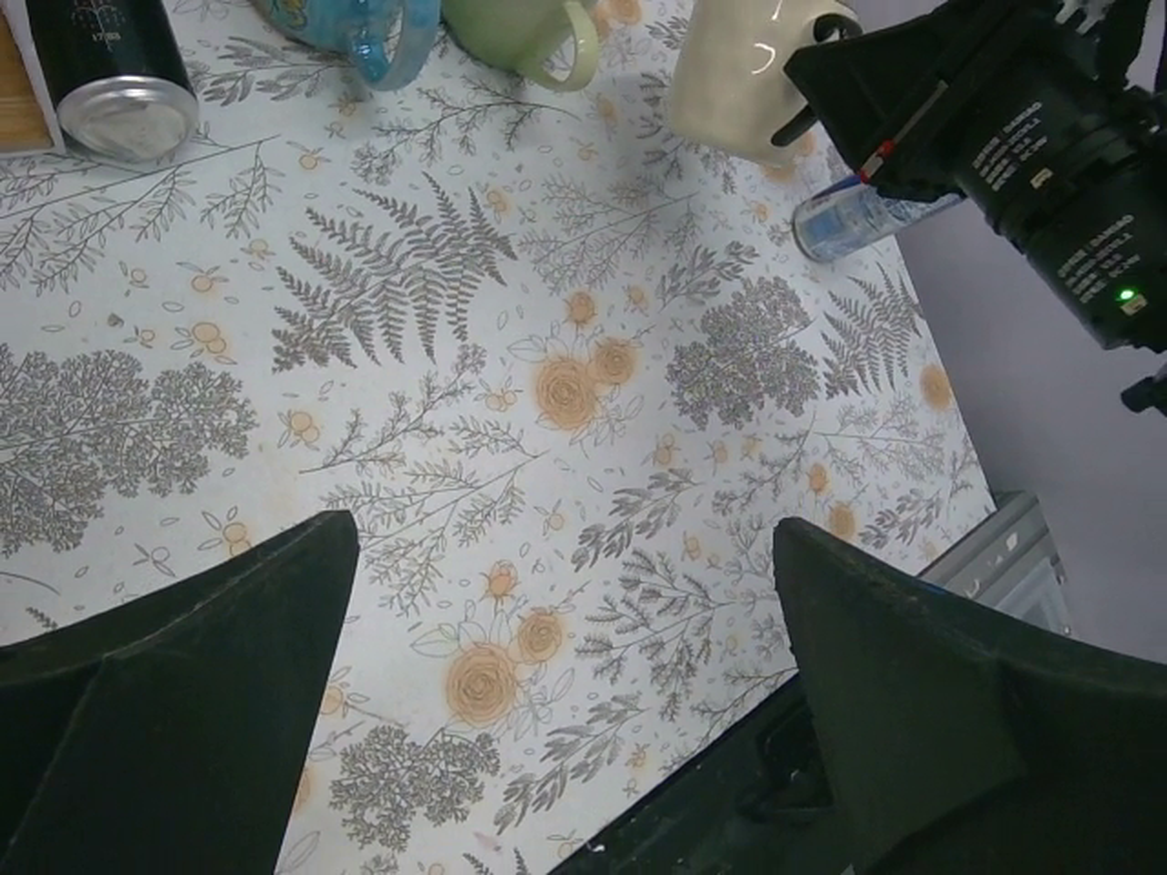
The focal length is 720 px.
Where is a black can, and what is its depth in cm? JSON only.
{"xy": [115, 72], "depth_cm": 28.4}
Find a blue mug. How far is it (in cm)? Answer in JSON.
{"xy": [354, 28], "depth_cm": 36.3}
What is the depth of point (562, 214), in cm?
44.8
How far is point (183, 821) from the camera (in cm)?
8.5
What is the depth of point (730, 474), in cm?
48.3
